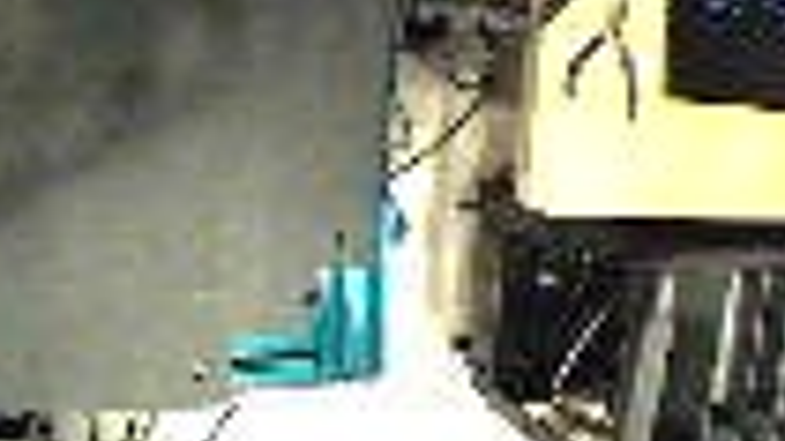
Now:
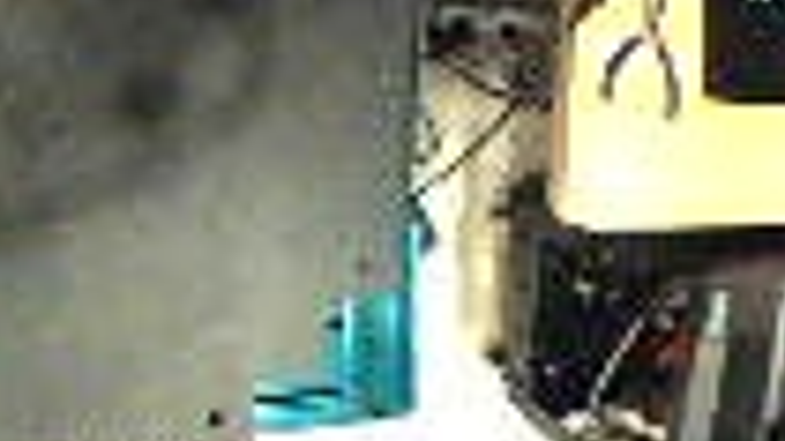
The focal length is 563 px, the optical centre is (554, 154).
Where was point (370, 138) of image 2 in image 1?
[350, 115]
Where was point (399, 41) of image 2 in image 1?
[381, 28]
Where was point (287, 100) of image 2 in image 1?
[273, 80]
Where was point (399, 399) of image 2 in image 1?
[369, 367]
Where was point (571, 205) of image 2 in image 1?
[534, 192]
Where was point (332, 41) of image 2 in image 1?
[318, 25]
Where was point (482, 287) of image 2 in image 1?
[449, 275]
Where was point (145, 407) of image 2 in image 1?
[128, 363]
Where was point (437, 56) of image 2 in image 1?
[414, 48]
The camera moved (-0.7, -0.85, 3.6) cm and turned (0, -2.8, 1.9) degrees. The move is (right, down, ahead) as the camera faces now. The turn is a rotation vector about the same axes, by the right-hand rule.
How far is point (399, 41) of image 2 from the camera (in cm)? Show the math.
In image 1: (381, 28)
Lens distortion: small
Corrected for the turn = (381, 28) rotated by (0, 2.8, -1.9) degrees = (407, 35)
Shift in x = 407 − 399 = 8 px, too small to triangulate
Estimated depth ≈ 35.8 cm
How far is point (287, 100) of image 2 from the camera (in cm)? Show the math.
In image 1: (273, 80)
Lens distortion: too large to triangulate
Estimated depth ≈ 31.7 cm
